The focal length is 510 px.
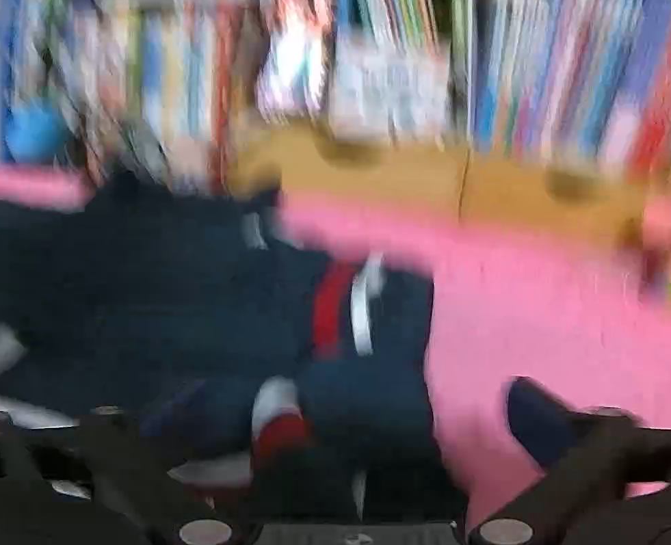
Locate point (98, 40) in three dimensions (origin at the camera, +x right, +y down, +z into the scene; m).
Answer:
(-0.288, -0.277, 0.530)

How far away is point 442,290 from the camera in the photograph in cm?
37.0

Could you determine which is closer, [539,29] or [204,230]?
[204,230]

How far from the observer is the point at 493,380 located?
0.904ft

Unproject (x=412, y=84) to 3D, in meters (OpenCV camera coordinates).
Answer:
(0.075, -0.184, 0.479)

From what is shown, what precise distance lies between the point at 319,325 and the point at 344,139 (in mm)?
292

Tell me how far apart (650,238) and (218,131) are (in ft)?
1.45

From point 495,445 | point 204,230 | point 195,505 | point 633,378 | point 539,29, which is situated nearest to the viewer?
point 195,505

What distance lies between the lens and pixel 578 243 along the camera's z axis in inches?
18.61

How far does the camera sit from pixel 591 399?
26.1 cm

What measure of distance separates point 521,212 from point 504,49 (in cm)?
16.8

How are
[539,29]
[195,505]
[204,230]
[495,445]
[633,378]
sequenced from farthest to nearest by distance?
1. [539,29]
2. [204,230]
3. [633,378]
4. [495,445]
5. [195,505]

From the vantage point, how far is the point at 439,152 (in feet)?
1.63

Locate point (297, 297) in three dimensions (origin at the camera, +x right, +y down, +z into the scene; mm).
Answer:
(-21, 13, 280)

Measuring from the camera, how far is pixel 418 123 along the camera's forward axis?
0.49m

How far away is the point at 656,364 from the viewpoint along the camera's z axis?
0.29 meters

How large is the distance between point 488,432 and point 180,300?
176 millimetres

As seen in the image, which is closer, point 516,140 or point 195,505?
point 195,505

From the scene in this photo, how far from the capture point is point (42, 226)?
0.35m

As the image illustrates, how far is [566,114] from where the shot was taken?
1.615ft

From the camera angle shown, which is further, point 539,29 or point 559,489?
point 539,29

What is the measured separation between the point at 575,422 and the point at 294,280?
219mm

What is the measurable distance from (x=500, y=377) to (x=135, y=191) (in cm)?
34.1
